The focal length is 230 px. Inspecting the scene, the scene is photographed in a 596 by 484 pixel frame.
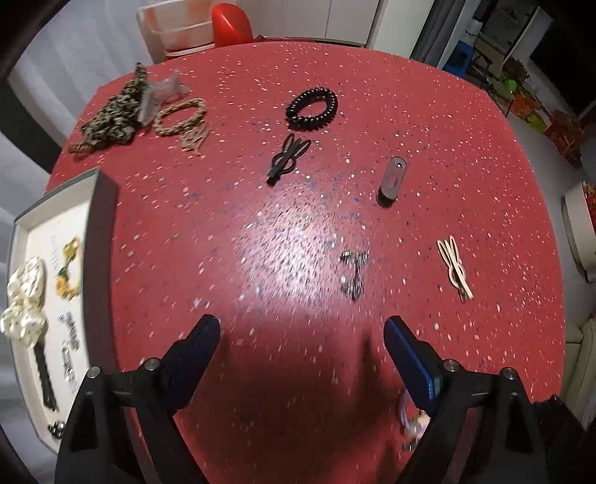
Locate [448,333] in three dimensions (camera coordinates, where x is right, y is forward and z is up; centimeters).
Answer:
(11.9, 14.8, -6.4)

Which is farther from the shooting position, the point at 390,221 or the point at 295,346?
the point at 390,221

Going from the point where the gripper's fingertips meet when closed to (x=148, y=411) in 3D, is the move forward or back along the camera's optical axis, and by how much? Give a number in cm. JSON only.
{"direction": "back", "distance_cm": 8.3}

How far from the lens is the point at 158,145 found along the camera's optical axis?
17.6 centimetres

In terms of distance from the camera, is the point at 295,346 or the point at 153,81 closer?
the point at 295,346

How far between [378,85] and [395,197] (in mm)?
176

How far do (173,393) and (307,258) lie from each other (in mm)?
117

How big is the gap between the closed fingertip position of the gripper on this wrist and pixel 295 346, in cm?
2.8

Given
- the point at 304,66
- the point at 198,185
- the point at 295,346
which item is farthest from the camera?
the point at 304,66

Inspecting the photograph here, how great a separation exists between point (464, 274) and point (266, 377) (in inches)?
7.01

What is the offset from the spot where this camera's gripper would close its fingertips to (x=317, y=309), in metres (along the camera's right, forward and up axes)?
(0.012, 0.018, -0.002)

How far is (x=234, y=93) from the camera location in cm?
19.8

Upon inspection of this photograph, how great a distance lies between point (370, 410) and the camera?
132 millimetres

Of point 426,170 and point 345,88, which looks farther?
point 345,88

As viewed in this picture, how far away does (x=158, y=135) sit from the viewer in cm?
17.9

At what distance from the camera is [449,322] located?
151mm

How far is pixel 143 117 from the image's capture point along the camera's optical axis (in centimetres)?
16.2

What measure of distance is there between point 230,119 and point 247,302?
16.8 centimetres

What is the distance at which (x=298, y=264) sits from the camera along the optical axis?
0.509ft

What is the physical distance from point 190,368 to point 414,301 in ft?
0.49

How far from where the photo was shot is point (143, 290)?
0.469ft

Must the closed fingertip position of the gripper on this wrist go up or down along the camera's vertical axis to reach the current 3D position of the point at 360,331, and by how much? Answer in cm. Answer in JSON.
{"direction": "down", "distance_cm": 1.8}

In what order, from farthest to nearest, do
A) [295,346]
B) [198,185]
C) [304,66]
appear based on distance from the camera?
[304,66], [198,185], [295,346]

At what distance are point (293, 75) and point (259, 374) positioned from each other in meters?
0.30

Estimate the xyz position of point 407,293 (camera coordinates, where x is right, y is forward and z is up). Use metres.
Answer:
(0.079, 0.155, -0.029)

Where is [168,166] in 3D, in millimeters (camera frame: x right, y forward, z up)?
(-116, 170, 78)

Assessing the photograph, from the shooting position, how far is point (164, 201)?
161 mm
